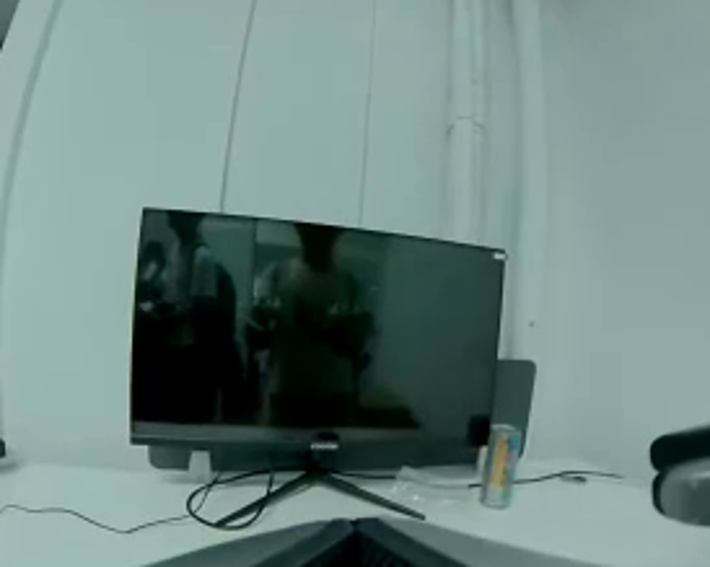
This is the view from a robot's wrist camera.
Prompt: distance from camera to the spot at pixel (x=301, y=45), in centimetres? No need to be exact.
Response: 84cm

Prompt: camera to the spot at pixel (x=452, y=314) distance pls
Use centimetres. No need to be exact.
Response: 65cm

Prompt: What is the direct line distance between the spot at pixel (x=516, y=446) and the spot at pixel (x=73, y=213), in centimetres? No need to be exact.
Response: 95cm

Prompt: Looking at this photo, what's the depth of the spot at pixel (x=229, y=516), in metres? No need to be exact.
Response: 0.51m

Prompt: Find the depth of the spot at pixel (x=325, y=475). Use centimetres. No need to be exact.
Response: 65cm

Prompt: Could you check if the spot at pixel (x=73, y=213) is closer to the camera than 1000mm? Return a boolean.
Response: True

